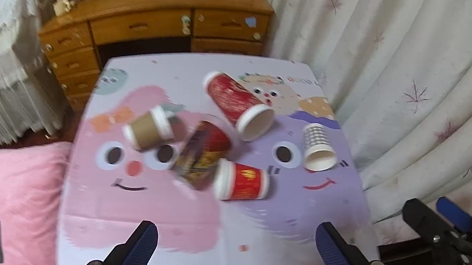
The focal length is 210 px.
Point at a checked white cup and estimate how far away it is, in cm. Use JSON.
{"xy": [317, 147], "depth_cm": 42.3}
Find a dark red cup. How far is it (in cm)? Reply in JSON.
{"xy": [202, 154], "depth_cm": 34.2}
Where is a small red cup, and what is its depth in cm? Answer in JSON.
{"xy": [242, 181], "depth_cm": 34.2}
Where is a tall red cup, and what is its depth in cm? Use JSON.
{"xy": [239, 104], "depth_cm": 40.4}
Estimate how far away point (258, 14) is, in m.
0.848
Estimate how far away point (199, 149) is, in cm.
34.1
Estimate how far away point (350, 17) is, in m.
0.455
